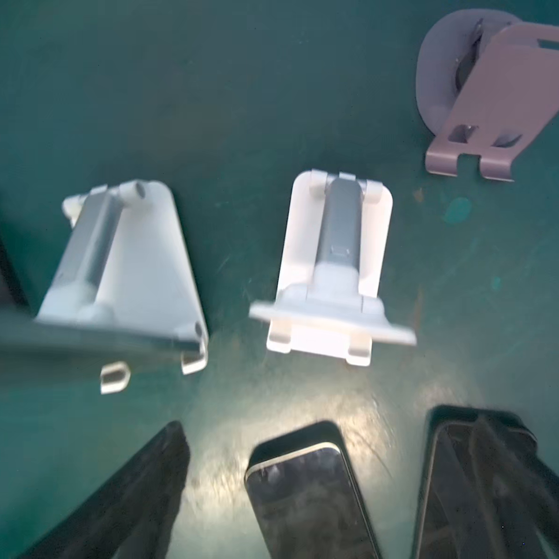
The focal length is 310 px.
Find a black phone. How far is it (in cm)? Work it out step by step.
Position in the image: (304, 494)
Endpoints: (258, 521), (357, 487)
Apparent span = √((357 - 258)² + (521 - 487)²) = 105 px
Real span ≈ 7.5 cm
Depth = focal length · real span / apparent span = 310 · 7.5 / 105 = 22.1 cm
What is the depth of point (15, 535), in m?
0.22
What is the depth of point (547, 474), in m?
0.07
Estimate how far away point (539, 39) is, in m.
0.14
